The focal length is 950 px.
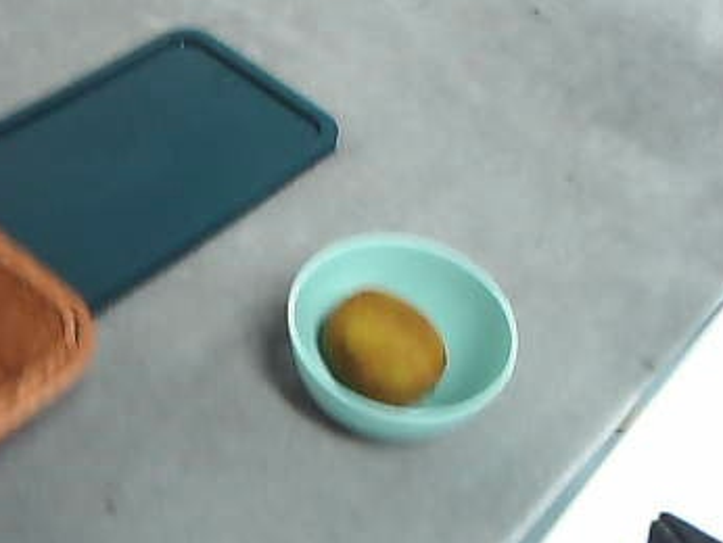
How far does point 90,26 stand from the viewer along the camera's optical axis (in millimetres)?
698

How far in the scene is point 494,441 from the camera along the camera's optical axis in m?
0.517

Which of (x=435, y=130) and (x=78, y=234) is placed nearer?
(x=78, y=234)

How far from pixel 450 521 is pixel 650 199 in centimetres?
30.0

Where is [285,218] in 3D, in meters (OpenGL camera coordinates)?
(-0.048, 0.034, -0.601)

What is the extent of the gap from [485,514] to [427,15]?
1.435 ft

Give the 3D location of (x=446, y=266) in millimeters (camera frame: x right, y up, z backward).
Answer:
(47, 3, -533)

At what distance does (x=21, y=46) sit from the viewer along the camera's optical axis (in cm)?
67.0

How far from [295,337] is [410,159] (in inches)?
8.68

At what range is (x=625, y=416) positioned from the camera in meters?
0.546

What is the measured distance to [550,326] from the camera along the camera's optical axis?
22.74 inches

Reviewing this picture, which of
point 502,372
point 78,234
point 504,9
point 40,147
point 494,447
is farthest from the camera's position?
point 504,9

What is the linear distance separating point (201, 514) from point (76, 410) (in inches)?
3.48

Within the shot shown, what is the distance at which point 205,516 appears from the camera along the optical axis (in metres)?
0.456

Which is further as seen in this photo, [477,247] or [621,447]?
[477,247]

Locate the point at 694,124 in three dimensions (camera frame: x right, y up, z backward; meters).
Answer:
(0.247, 0.109, -0.734)

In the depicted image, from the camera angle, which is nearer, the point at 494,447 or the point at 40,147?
the point at 494,447

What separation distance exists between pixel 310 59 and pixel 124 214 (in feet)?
0.700

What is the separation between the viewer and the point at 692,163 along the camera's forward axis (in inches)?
27.59

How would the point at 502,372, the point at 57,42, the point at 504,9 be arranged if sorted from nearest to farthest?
1. the point at 502,372
2. the point at 57,42
3. the point at 504,9

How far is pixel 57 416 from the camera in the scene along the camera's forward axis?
1.568ft

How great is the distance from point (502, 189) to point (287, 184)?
0.481 ft

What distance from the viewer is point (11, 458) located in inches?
18.03
